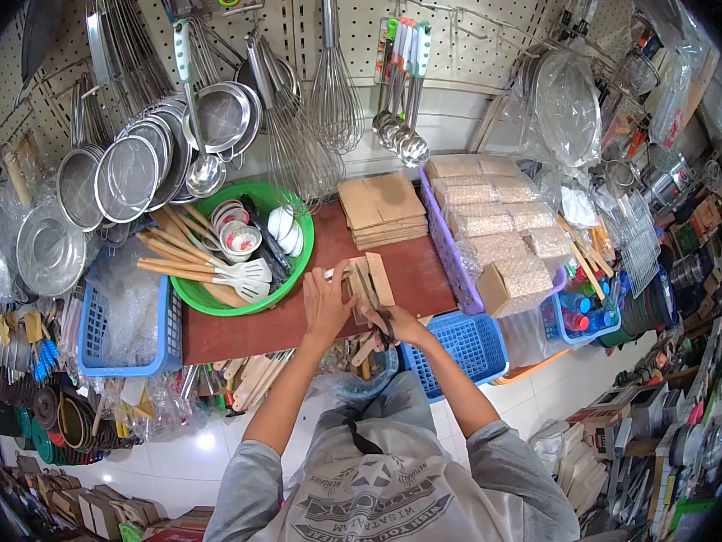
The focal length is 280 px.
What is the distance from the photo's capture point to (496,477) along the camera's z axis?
25.3cm

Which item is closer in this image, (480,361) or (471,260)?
(471,260)

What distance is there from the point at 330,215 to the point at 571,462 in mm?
1690

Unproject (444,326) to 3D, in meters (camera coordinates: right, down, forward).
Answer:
(0.349, 0.232, 1.114)

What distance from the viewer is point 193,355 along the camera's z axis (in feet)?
1.860

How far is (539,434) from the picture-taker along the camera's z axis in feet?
3.701

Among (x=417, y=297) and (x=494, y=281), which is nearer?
(x=494, y=281)

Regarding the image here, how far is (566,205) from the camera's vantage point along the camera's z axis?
29.65 inches

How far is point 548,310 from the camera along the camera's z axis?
0.874 m

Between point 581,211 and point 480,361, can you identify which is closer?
point 581,211

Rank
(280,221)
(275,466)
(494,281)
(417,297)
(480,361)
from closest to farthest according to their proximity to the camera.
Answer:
(275,466) → (494,281) → (280,221) → (417,297) → (480,361)

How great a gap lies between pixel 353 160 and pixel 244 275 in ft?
1.364

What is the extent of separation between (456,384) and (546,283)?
0.269m

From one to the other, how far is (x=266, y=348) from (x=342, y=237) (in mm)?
352

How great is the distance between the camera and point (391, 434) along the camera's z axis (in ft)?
1.427

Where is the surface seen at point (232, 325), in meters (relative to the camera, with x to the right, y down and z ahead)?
(-0.313, 0.133, 0.619)

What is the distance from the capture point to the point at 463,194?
580mm

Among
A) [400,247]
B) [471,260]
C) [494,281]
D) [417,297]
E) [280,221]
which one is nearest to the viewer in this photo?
[494,281]

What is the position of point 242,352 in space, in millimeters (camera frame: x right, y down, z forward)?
(-275, 189, 588)

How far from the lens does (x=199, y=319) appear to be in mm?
612

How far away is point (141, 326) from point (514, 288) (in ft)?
2.788

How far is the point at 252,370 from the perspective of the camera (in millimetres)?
905

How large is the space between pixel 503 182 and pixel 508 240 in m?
0.181
